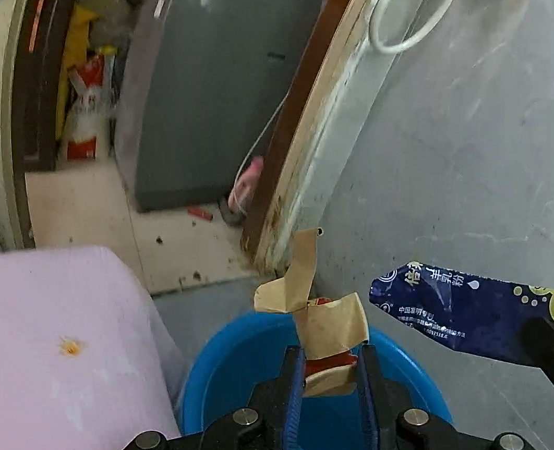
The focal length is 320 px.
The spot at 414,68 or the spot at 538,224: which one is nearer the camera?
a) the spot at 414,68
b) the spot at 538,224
b
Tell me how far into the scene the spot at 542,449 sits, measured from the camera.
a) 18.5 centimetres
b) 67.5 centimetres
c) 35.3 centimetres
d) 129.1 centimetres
c
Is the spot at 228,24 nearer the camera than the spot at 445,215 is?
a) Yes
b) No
b
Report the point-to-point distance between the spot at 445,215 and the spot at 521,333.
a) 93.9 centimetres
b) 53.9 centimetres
b
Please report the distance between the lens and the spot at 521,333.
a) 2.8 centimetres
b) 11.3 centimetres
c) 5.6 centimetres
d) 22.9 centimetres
b
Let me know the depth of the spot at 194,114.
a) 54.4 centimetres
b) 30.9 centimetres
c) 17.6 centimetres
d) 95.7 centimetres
d
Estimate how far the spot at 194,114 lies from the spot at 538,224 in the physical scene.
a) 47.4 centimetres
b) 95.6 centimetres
b
